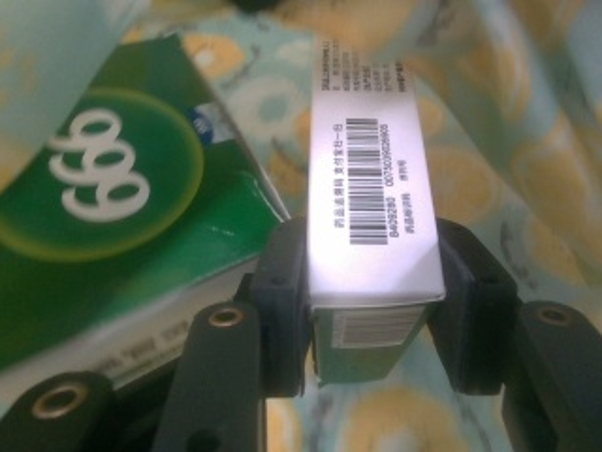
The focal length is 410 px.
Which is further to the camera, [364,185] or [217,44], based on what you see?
[217,44]

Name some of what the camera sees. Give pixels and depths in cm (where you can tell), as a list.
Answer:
- barcode (371,179): 9.5 cm
- green box (89,209)

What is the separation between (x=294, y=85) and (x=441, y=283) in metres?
0.175

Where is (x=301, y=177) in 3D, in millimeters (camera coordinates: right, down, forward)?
(1, -23, 195)

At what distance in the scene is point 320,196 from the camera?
0.309ft

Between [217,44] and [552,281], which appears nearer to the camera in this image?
[552,281]

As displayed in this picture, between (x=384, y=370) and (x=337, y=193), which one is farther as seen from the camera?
(x=384, y=370)

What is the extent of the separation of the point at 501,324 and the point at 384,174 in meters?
0.042

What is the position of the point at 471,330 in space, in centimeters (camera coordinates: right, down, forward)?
(3.2, 1.9, 7.3)

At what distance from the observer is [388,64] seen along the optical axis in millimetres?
112

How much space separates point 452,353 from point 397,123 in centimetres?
5.7

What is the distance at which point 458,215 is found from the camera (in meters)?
0.191

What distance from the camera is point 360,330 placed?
93 mm

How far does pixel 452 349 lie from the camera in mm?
80

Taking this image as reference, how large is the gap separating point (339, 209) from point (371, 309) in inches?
0.92

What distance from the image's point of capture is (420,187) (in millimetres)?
94

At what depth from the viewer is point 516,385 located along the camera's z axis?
69 millimetres

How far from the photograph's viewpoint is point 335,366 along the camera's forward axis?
120 millimetres
